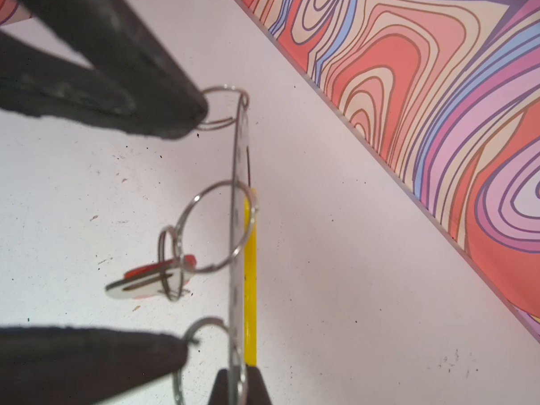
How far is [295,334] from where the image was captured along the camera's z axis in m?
0.409

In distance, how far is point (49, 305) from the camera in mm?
307

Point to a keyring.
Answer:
(239, 245)

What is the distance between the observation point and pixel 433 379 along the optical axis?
18.38 inches

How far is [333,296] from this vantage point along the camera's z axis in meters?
0.456

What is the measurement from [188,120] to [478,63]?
56.0 centimetres

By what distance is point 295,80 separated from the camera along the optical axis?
2.046 feet

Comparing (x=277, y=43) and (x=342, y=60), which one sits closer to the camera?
(x=342, y=60)

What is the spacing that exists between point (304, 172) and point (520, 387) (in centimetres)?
47.1

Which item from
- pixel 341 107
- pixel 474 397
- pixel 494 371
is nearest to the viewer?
pixel 474 397

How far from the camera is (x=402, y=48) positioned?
1.766 feet

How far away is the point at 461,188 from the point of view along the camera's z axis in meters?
0.583

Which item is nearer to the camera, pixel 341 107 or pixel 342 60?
pixel 342 60

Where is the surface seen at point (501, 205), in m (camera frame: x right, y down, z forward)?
(0.382, 0.007, 0.557)

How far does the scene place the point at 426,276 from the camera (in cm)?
54.3

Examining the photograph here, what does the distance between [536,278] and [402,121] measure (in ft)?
1.110

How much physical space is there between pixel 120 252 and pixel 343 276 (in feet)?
1.072

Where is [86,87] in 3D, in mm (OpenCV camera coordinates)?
(-36, -21, 55)

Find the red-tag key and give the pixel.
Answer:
[145,283]
